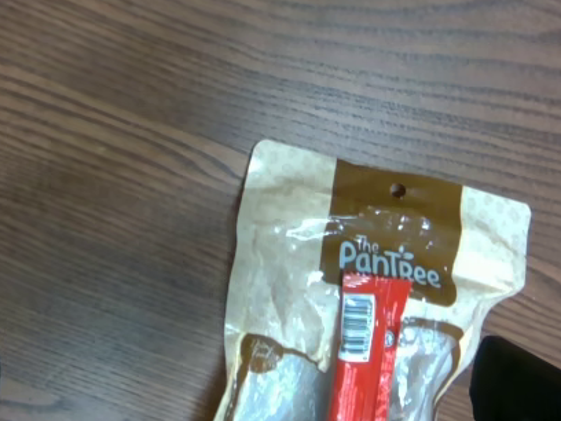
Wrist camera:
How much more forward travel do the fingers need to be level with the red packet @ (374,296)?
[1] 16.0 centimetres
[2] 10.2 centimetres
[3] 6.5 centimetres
[2]
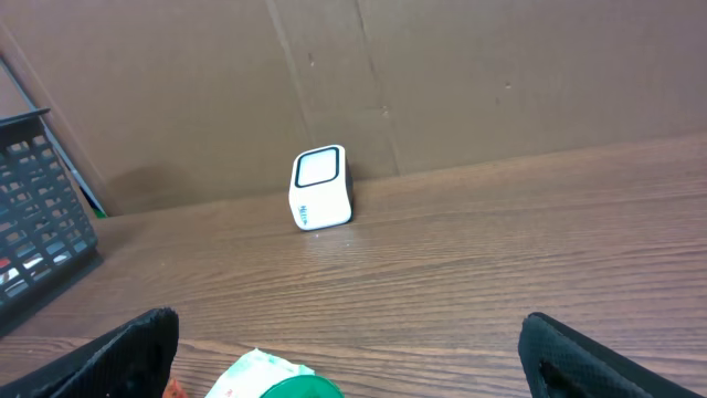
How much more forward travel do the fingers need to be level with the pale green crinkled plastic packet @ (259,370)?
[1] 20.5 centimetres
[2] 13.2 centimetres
[2]
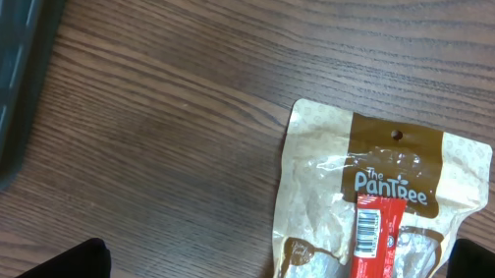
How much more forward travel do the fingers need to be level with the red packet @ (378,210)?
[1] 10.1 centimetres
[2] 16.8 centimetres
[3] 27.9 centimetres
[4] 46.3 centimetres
[1]
